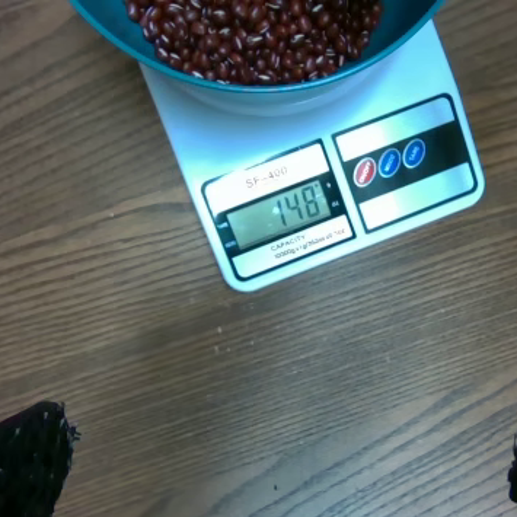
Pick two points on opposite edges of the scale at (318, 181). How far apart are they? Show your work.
True span ≈ 15.1 cm
Opposite edges: (186, 183), (453, 81)
Apparent span = √((453 - 186)² + (183 - 81)²) = 286 px
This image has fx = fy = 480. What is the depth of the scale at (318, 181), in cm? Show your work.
Distance from the camera = focal length · true span / apparent span = 480 · 15.1 / 286 = 25.3 cm
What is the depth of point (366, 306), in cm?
27.3
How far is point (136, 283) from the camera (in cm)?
26.5
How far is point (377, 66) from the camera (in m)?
0.25
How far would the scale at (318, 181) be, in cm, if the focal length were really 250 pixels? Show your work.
Distance from the camera = focal length · true span / apparent span = 250 · 15.1 / 286 = 13.2 cm
